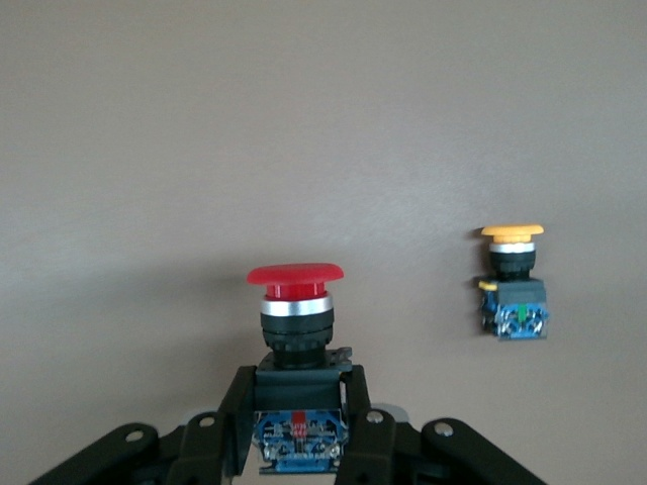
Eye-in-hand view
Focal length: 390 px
Query: What distance is the orange-capped button at column 515, row 286 from the camera at?
Options: 25.8 centimeters | 113.4 centimeters | 54.1 centimeters | 12.3 centimeters
Result: 25.8 centimeters
Query: From the camera, how far is the spot at column 493, row 425?
Options: 28.6 centimeters | 15.0 centimeters
Result: 28.6 centimeters
Query: Let me check the distance from the orange-capped button at column 515, row 286 to the spot at column 70, row 258.
Options: 58.8 centimeters | 31.4 centimeters
Result: 31.4 centimeters
